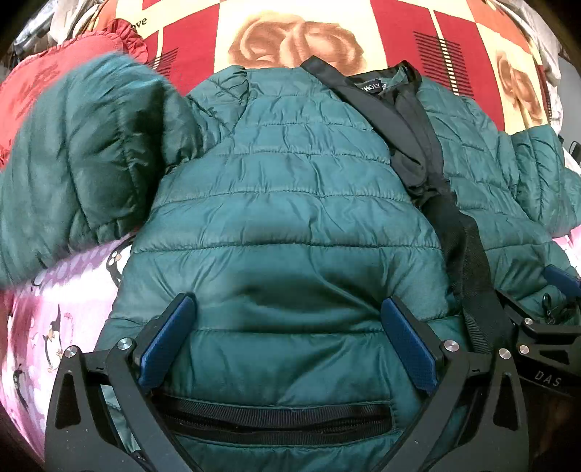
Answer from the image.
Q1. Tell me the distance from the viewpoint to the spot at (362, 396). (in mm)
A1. ~68 millimetres

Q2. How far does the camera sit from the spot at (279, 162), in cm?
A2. ~17.2 centimetres

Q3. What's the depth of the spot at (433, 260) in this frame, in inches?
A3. ~4.4 inches

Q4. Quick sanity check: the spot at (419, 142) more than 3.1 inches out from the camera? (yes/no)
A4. yes

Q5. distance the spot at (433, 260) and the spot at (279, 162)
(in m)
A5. ~0.133 metres

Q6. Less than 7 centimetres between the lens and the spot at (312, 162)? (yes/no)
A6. no

